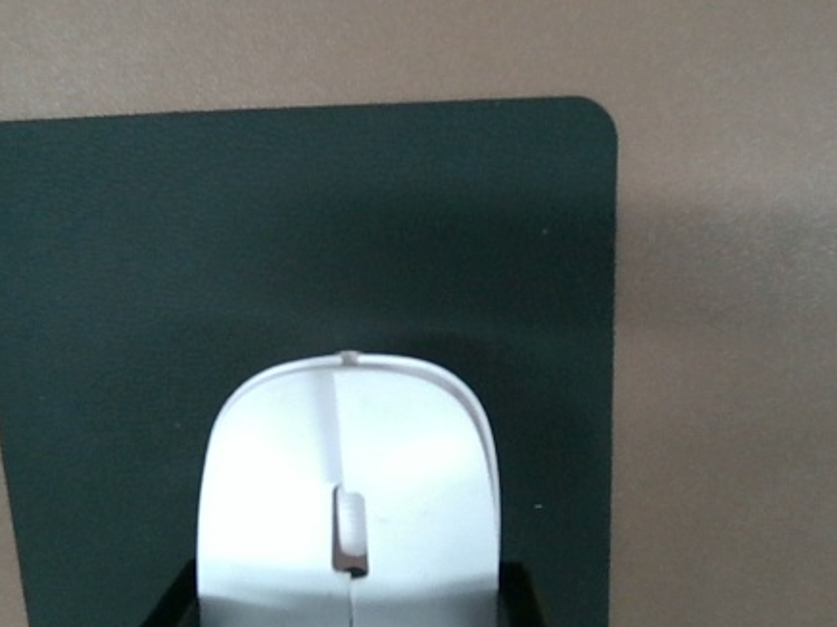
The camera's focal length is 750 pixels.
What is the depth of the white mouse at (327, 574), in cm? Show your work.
True span ≈ 5.6 cm
Edge pixels: (198, 574), (496, 574)
Apparent span = 496 − 198 = 298 px
Depth = focal length × true span / apparent span = 750 × 5.6 / 298 = 14.1 cm
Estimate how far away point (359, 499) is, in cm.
13.5
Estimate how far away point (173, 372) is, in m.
0.194
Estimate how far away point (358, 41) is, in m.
0.180
